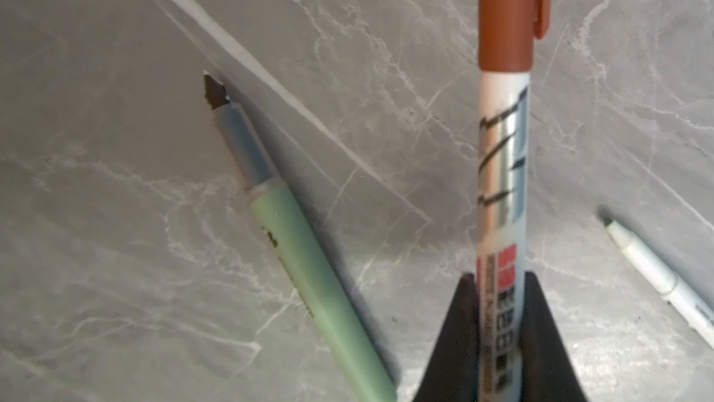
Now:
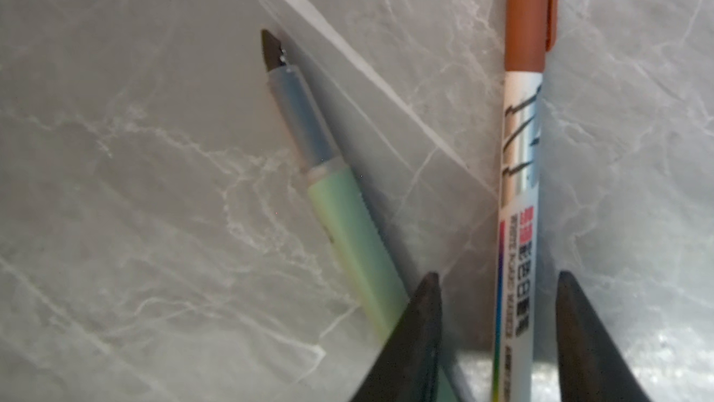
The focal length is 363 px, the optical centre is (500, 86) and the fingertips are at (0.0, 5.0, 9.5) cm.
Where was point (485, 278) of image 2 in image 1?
[398, 269]
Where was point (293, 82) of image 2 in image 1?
[236, 117]
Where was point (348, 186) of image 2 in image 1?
[287, 200]
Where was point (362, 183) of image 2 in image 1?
[297, 198]
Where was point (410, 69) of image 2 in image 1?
[336, 105]
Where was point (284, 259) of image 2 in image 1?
[223, 270]
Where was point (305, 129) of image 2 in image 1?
[247, 155]
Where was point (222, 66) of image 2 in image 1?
[165, 106]
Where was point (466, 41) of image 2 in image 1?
[381, 82]
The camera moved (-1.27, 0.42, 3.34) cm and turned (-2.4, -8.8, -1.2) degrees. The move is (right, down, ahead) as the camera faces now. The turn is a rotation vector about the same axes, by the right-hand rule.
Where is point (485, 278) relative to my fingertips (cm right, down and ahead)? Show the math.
Same point in image 1: (398, 269)
Lens distortion: small, but non-square pixels can throw off triangulation
Depth ≈ 10.3 cm
Right of the camera ≈ -0.4 cm
Down from the camera ≈ 5.1 cm
From the fingertips = (right, down, depth) − fingertips = (-0.4, 5.1, 10.3) − (0.0, 5.0, 9.5) = (-0.4, 0.1, 0.8) cm
Between the fingers? maybe
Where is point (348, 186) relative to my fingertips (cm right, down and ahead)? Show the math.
Same point in image 1: (287, 200)
Lens distortion: small, but non-square pixels can throw off triangulation
Depth ≈ 9.8 cm
Right of the camera ≈ -4.1 cm
Down from the camera ≈ 2.5 cm
From the fingertips = (right, down, depth) − fingertips = (-4.1, 2.5, 9.8) − (0.0, 5.0, 9.5) = (-4.1, -2.5, 0.3) cm
Between the fingers? no
